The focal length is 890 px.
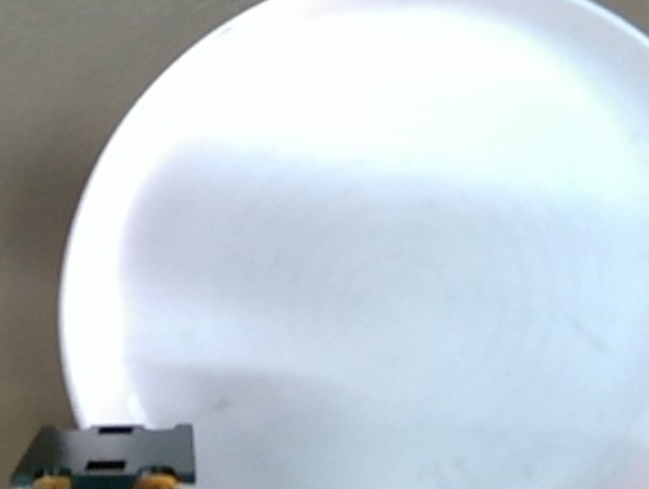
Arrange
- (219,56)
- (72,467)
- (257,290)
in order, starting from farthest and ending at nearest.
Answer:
1. (257,290)
2. (219,56)
3. (72,467)

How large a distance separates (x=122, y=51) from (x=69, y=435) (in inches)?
5.02

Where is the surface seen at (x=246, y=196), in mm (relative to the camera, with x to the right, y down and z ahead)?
(-22, -13, 248)

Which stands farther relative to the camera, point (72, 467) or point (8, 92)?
point (8, 92)

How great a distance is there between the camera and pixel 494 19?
0.241 meters

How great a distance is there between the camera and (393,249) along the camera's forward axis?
25.6 cm

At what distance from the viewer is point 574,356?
0.875 feet

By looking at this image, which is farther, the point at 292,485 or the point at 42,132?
the point at 292,485

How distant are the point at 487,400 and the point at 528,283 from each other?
0.036 meters

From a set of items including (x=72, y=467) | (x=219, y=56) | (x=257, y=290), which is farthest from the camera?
(x=257, y=290)

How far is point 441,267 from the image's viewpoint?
25.8cm

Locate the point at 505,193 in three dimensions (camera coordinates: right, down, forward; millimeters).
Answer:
(49, -14, 255)

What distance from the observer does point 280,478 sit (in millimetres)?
265

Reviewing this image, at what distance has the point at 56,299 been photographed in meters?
0.255

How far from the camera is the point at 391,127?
0.248 meters

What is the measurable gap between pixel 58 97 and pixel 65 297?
57mm

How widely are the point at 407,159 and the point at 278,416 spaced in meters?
0.083

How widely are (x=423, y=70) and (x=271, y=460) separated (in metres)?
0.120

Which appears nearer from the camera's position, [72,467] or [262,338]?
[72,467]

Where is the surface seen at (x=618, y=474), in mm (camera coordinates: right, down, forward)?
(83, 66, 272)

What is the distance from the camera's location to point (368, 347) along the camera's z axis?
0.856ft

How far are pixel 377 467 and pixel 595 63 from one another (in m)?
0.127

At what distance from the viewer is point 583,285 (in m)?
0.263
